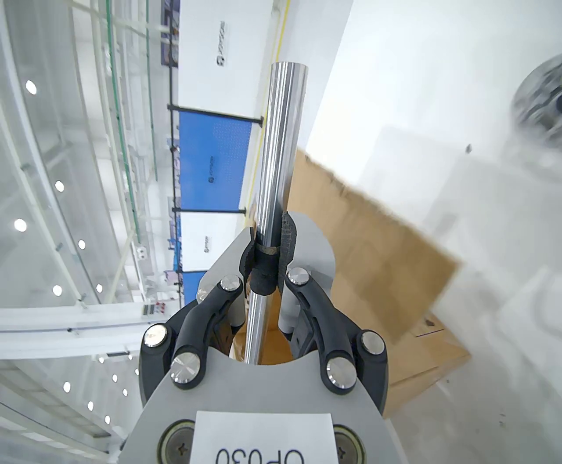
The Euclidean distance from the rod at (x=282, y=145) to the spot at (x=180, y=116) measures 295 cm.
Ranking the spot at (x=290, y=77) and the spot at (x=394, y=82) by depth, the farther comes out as the spot at (x=394, y=82).
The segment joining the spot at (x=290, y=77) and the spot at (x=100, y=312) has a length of 473 cm.
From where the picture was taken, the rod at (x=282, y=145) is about 10 cm away.
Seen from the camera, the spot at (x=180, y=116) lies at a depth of 252 cm.
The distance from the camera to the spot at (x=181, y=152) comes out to 275 cm.
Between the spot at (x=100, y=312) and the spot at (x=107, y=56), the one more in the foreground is the spot at (x=107, y=56).
